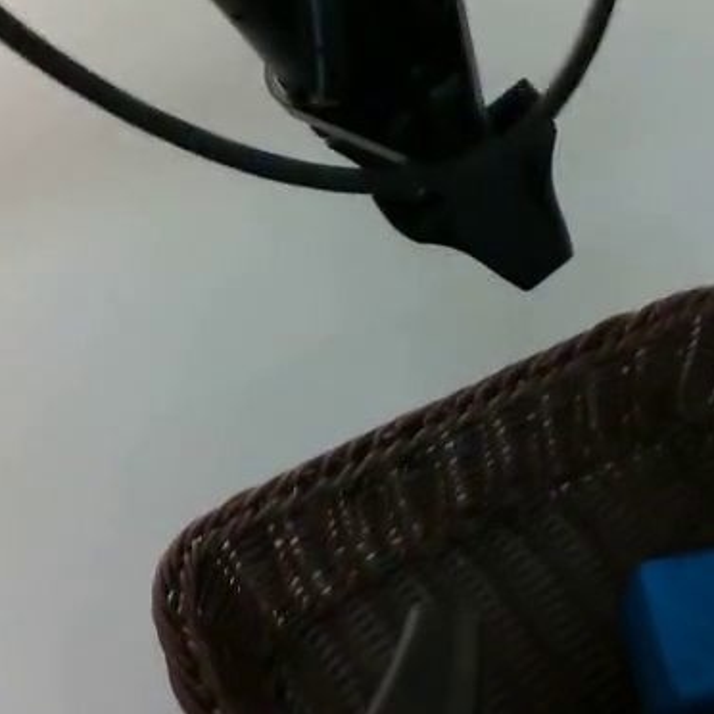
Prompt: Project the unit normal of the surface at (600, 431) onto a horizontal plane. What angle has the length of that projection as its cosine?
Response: About 18°.

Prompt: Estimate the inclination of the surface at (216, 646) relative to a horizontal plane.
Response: About 72°.

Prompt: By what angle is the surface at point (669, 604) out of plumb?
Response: About 88°.

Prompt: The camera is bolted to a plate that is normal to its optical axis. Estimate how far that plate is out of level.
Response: About 32°.

